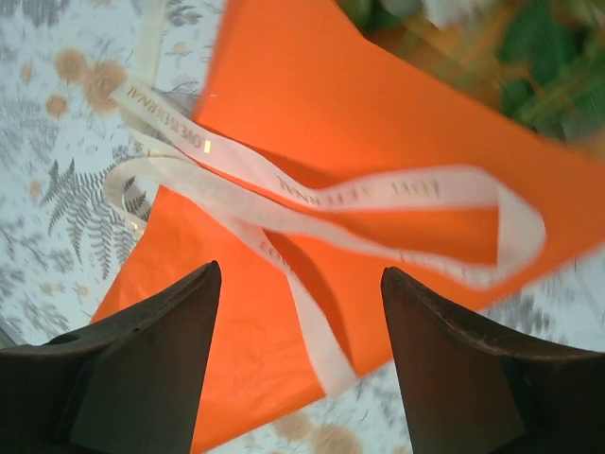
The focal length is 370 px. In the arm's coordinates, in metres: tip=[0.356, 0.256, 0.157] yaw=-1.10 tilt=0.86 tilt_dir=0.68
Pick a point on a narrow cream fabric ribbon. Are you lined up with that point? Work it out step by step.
Narrow cream fabric ribbon: pixel (247, 213)
Going straight down, the gripper lands at: (340, 249)
Gap right in the picture: about -0.065 m
Gap up in the picture: about 0.024 m
Picture right, in the arm's axes = (cos(yaw), sin(yaw)) = (cos(-1.10), sin(-1.10)) = (0.454, -0.891)
Picture up, in the arm's axes = (-sin(yaw), cos(yaw)) = (0.891, 0.454)
Move = gap right * picture right + gap up * picture up = -0.065 * (0.454, -0.891) + 0.024 * (0.891, 0.454) = (-0.008, 0.069) m
New position = tip + move = (0.356, 0.256) + (-0.008, 0.069) = (0.348, 0.325) m
Distance to move = sqrt((-0.008)^2 + 0.069^2) = 0.069 m
Lined up (within 0.02 m)? 0.069 >= 0.02, so no
